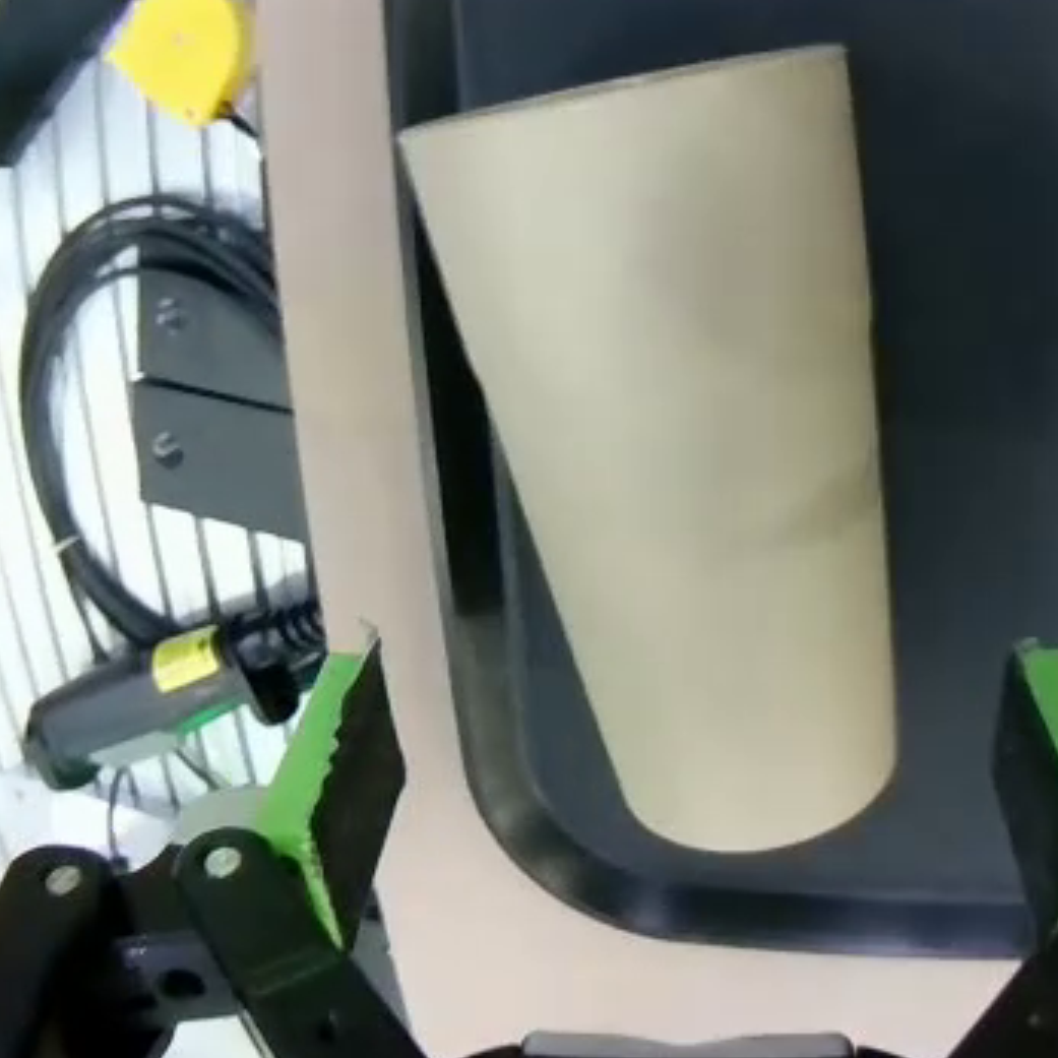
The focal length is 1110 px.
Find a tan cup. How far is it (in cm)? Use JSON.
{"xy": [684, 468], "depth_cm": 18.8}
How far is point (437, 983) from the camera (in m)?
0.34
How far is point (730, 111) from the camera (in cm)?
16.9
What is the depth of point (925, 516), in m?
0.26
